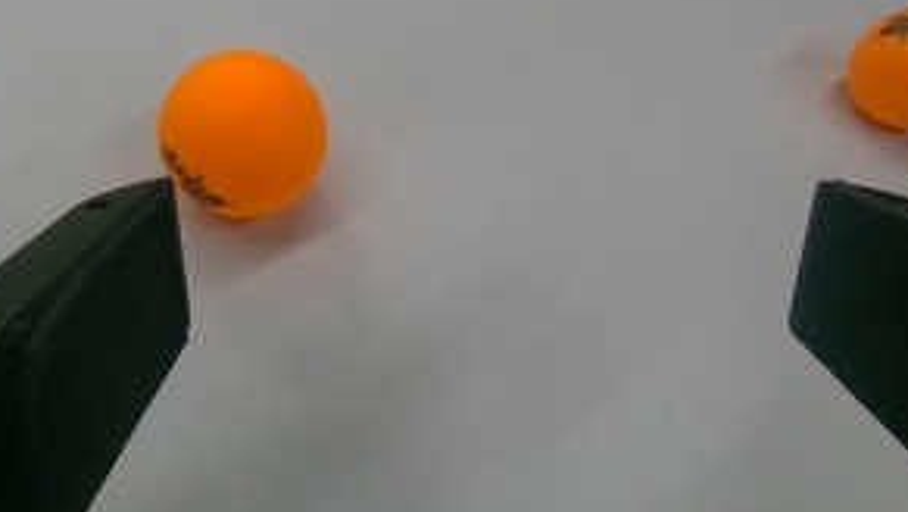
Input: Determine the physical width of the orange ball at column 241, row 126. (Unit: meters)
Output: Approximately 0.037m.
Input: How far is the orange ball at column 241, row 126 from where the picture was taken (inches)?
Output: Approximately 5.9in.
